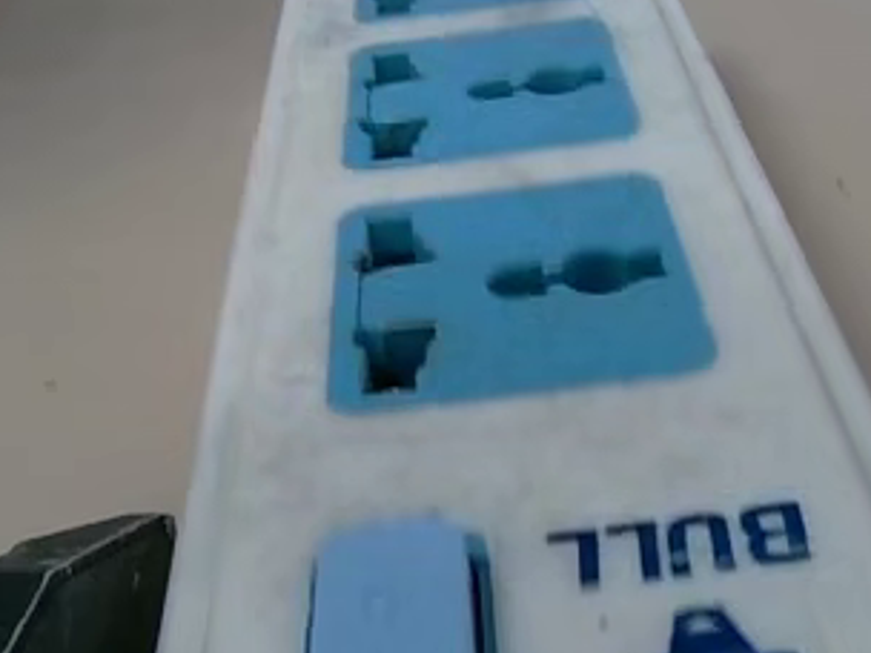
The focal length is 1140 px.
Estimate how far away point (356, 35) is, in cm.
14.2
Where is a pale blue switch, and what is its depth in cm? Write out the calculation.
Location: (391, 651)
Opposite edges: (308, 642), (477, 642)
Size in the image = 477 − 308 = 169 px
Physical size ≈ 1.0 cm
Distance from the camera = focal length × physical size ÷ size in the image = 1140 × 1.0 ÷ 169 = 6.7 cm
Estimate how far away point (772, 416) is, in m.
0.085
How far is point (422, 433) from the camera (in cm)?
8.6
